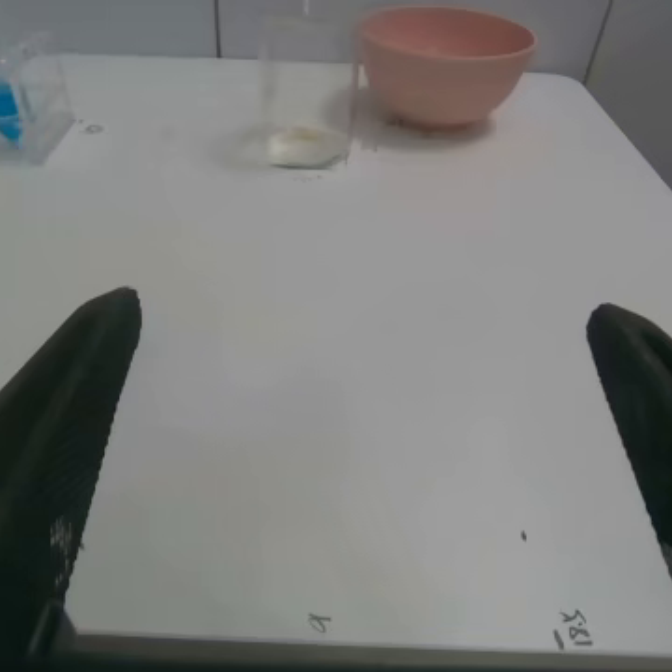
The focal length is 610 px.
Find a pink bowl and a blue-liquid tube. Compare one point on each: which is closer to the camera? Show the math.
Pink bowl: at (473, 40), depth ≈ 55.6 cm
Blue-liquid tube: at (0, 101), depth ≈ 43.8 cm
Depths: 43.8 < 55.6
Closer: blue-liquid tube
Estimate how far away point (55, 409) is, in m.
0.087
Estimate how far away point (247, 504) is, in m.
0.251
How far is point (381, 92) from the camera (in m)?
0.510
